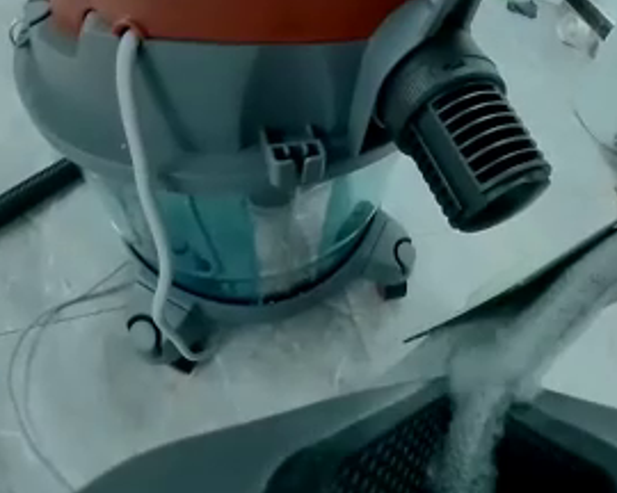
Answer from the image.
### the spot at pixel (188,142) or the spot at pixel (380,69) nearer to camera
The spot at pixel (380,69)

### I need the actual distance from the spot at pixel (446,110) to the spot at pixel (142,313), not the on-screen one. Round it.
Roughly 37 cm

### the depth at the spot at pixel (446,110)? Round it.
Roughly 12 cm

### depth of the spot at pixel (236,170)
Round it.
Roughly 17 cm

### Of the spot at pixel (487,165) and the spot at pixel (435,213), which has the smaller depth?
The spot at pixel (487,165)

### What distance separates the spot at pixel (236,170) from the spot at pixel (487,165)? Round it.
Roughly 12 cm

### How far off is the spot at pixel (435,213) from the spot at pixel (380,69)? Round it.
Roughly 46 cm

